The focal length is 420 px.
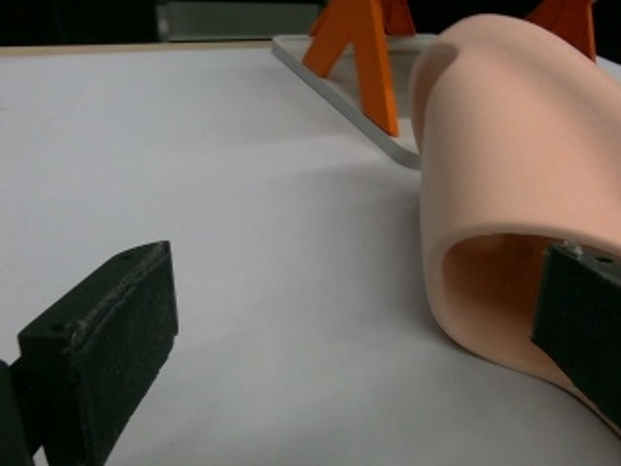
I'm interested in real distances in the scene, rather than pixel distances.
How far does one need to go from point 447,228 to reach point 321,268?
82mm

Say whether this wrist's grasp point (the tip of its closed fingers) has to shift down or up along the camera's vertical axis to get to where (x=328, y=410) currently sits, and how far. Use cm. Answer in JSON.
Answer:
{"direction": "down", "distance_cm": 5.6}

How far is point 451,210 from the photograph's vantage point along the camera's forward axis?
0.136m

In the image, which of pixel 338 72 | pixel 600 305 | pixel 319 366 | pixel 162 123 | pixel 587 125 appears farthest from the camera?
pixel 338 72

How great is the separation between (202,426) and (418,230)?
0.150m

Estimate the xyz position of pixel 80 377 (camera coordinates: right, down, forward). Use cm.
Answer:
(-3.4, 2.1, 6.2)

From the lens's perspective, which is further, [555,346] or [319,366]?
[319,366]

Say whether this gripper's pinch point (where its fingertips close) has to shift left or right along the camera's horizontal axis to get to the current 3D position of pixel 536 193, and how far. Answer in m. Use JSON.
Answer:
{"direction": "right", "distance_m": 0.057}

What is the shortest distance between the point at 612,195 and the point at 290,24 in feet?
6.708

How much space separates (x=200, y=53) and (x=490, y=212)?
1.208 ft

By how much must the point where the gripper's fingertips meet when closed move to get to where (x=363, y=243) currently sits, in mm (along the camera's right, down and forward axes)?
(16, -2, 108)

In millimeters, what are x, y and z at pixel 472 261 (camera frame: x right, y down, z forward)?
(74, 13, 191)

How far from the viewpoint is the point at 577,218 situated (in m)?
0.112

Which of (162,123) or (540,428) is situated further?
(162,123)

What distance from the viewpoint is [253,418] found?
0.145 m

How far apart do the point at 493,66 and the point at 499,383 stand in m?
0.124

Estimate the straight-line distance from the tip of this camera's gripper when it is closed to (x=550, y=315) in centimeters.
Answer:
4.8

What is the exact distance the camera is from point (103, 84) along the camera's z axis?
0.331m

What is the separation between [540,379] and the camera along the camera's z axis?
0.556 feet

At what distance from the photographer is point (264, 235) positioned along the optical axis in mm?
217

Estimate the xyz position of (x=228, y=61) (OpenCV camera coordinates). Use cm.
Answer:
(-7.9, -16.4, 40.4)

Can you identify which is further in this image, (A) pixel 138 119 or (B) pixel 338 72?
(B) pixel 338 72

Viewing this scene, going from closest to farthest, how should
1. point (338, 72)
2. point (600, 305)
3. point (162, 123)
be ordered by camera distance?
1. point (600, 305)
2. point (162, 123)
3. point (338, 72)

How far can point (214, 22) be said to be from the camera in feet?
5.816

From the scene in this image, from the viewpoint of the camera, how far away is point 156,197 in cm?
23.1

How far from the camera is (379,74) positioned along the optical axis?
287 millimetres

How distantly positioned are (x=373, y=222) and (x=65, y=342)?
191 millimetres
